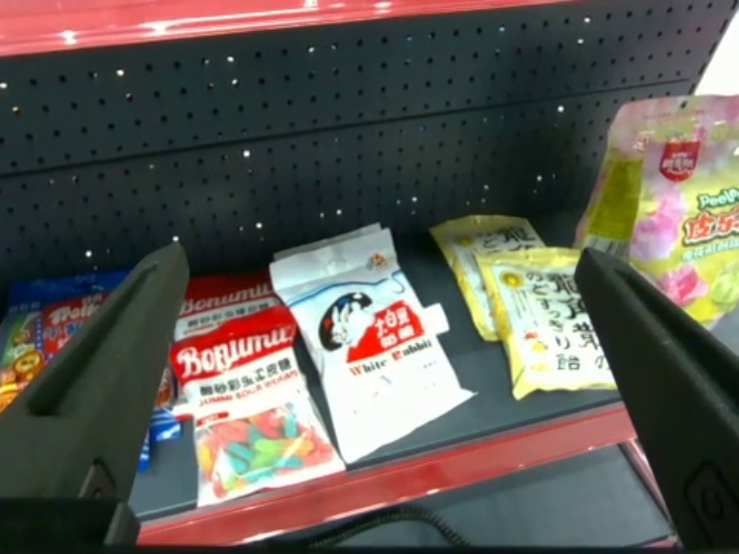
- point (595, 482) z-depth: 846 mm
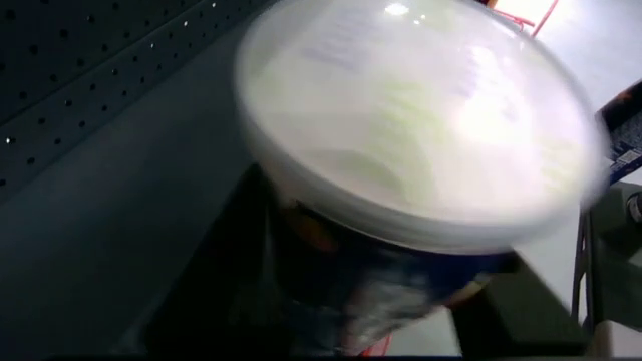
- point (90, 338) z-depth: 216 mm
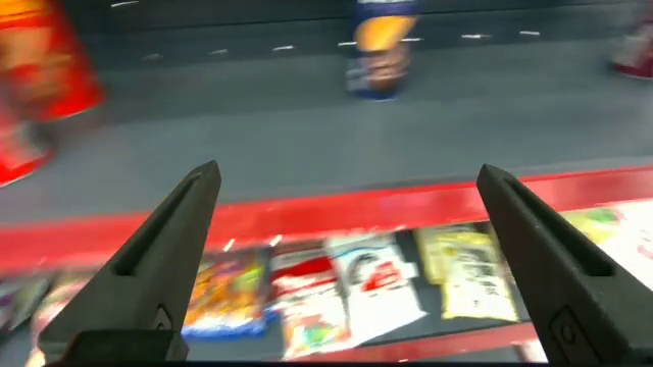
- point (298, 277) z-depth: 654 mm
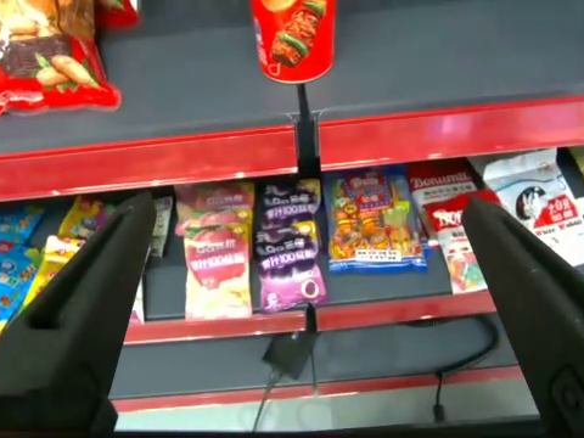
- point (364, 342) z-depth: 1006 mm
